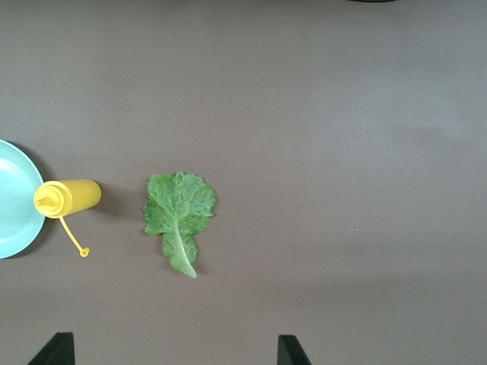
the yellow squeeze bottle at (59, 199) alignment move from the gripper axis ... left 16.2 centimeters, up 5.0 centimeters
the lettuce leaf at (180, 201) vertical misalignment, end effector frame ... up 3.8 centimeters
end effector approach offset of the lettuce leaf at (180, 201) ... 40.3 centimeters
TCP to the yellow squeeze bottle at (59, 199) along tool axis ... 27.0 centimeters
